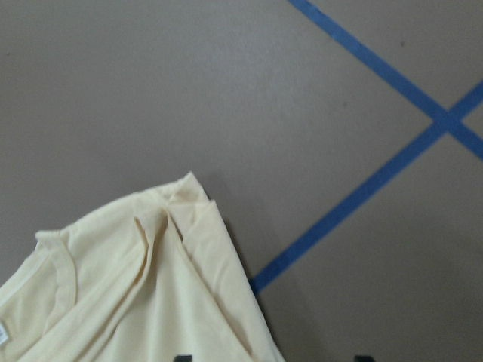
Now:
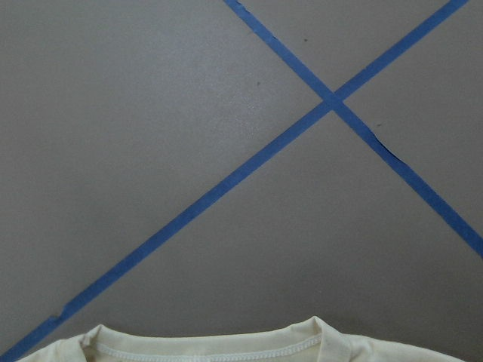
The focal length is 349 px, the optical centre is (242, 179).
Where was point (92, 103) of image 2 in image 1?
[152, 142]
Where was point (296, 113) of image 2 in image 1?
[398, 140]
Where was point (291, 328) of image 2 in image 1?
out of view
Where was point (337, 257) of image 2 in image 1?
[472, 328]
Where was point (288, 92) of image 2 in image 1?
[386, 113]
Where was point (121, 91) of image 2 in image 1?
[183, 126]
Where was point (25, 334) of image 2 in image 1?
out of view
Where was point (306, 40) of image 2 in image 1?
[402, 43]
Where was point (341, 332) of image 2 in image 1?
out of view
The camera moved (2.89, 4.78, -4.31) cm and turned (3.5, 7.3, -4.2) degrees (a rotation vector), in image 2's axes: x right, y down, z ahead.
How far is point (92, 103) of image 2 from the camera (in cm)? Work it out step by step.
Same point in image 1: (152, 142)
Lens distortion: small
Corrected for the turn = (152, 142) rotated by (-3.5, -7.3, 4.2) degrees = (106, 154)
Parallax in y = 154 - 103 = 51 px
Pixels from centre = 154 - 179 = -25 px
Depth = (focal length * move down - pixels from centre * move ahead) / parallax = (349 * 4.78 - (-25) * (-4.31)) / 51 = (1668.22 - 107.75) / 51 = 1560.47 / 51 = 30.6 cm
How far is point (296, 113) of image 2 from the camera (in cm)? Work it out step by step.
Same point in image 1: (398, 140)
Lens distortion: small
Corrected for the turn = (398, 140) rotated by (-3.5, -7.3, 4.2) degrees = (348, 172)
Parallax in y = 172 - 113 = 59 px
Pixels from centre = 172 - 179 = -7 px
Depth = (focal length * move down - pixels from centre * move ahead) / parallax = (349 * 4.78 - (-7) * (-4.31)) / 59 = (1668.22 - 30.17) / 59 = 1638.05 / 59 = 27.8 cm
